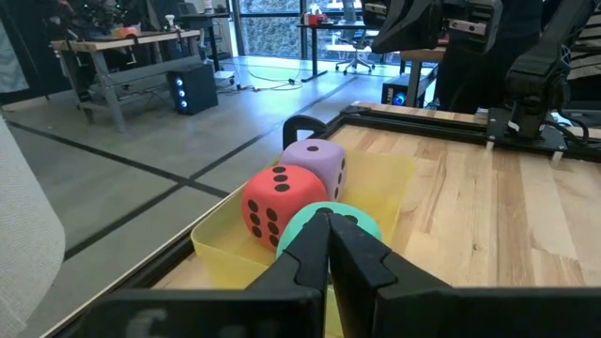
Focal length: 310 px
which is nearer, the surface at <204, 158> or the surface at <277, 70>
surface at <204, 158>
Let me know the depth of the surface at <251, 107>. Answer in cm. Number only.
370
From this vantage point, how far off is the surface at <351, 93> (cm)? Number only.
407
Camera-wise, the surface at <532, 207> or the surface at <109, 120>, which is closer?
surface at <532, 207>
